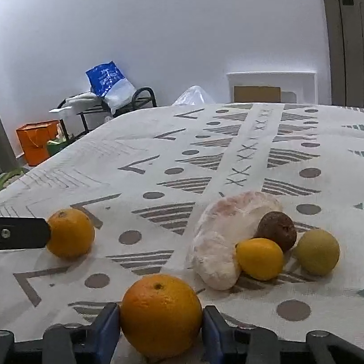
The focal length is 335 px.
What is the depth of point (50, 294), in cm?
21.8
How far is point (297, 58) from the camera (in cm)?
136.1
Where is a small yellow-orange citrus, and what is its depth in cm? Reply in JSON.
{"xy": [259, 258], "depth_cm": 18.4}
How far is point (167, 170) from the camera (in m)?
0.320
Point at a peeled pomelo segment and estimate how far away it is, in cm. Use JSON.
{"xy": [220, 241], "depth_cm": 20.5}
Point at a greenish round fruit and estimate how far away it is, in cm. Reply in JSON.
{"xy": [317, 250], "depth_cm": 17.5}
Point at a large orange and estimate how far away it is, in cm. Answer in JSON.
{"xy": [161, 315], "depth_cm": 12.6}
